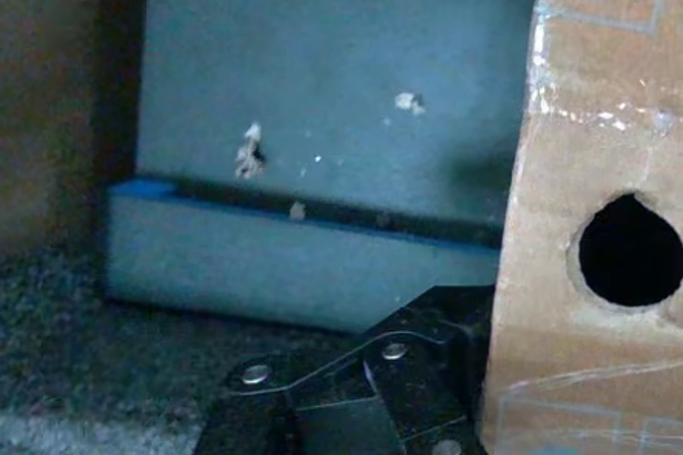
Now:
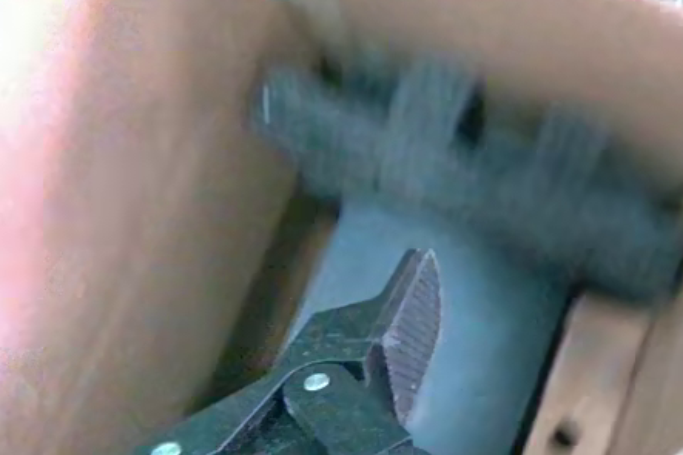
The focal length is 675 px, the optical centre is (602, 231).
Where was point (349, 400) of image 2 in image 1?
on the gripper
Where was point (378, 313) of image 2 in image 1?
on the gripper
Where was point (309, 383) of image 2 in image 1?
on the gripper
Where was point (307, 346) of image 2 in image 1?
on the gripper
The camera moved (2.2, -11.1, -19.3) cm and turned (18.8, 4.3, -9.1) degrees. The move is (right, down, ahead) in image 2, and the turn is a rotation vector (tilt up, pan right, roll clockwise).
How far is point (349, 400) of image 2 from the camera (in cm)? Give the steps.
Same point in image 1: it moves with the camera, so can't triangulate
Depth ≈ 9.7 cm
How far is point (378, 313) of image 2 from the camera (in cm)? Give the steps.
Same point in image 1: it moves with the camera, so can't triangulate
Depth ≈ 12.0 cm
